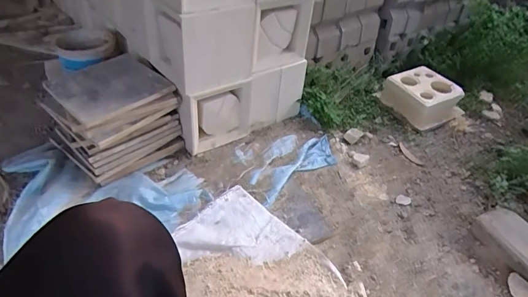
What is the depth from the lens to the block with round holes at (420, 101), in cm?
142.7
